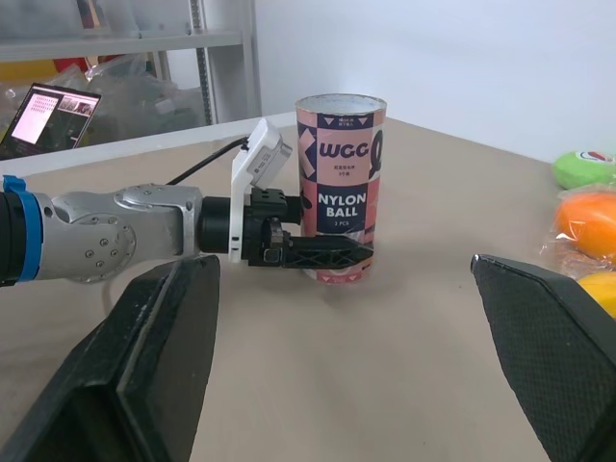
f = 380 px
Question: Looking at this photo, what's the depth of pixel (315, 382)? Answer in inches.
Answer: 9.2 inches or so.

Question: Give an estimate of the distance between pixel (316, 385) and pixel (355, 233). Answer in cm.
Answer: About 12.3 centimetres apart.

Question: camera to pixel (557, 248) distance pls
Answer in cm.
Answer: Approximately 35.6 centimetres.

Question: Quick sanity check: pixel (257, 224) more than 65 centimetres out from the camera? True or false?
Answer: False.

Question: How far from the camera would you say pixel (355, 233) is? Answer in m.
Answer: Close to 0.303 metres.

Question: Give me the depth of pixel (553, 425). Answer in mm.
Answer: Around 70 millimetres.

